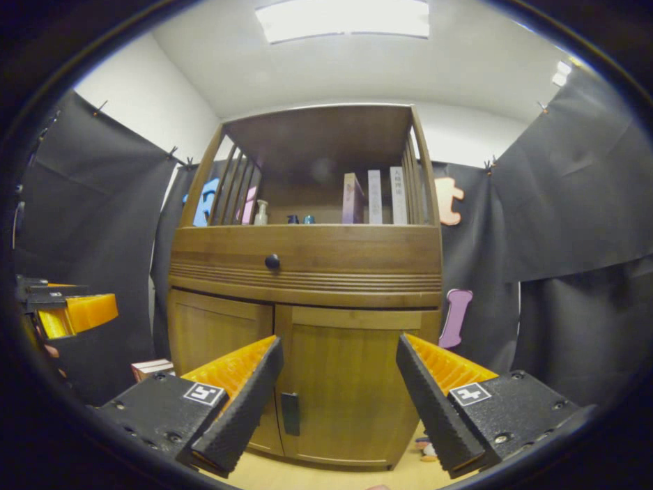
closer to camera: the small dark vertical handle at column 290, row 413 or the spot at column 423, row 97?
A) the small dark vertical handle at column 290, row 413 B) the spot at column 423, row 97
A
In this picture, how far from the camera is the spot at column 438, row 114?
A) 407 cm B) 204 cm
B
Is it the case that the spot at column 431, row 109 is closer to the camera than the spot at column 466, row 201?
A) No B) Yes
A
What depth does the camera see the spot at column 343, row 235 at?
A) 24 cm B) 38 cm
B
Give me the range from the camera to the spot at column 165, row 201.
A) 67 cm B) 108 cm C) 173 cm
B
